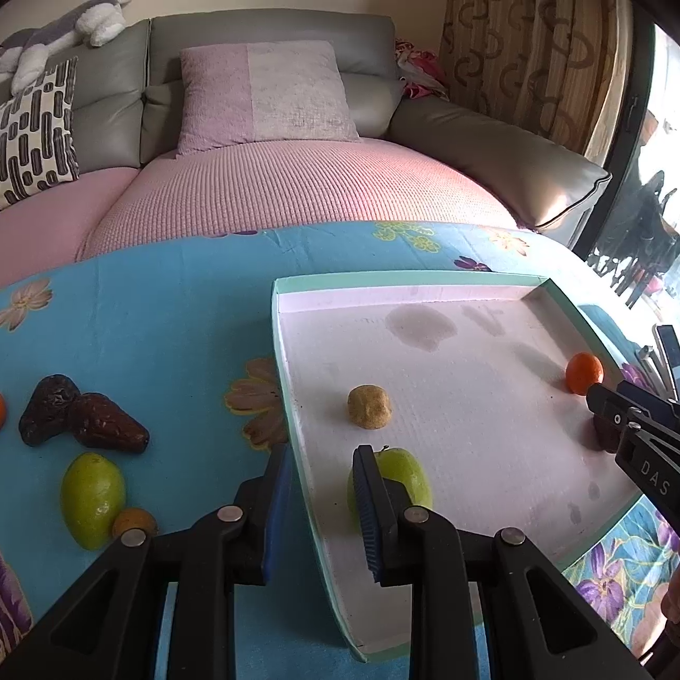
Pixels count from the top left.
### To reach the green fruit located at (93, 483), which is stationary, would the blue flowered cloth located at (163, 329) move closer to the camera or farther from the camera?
closer

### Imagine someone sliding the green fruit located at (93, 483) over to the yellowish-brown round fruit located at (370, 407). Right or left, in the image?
right

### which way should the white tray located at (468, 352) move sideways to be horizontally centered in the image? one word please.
left

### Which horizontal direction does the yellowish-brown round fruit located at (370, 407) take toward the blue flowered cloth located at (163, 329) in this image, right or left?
left

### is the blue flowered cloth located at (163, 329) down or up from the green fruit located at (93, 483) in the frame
up

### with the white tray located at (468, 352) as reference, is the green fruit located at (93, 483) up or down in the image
down

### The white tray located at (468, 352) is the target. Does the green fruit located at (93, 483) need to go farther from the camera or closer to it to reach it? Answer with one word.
farther

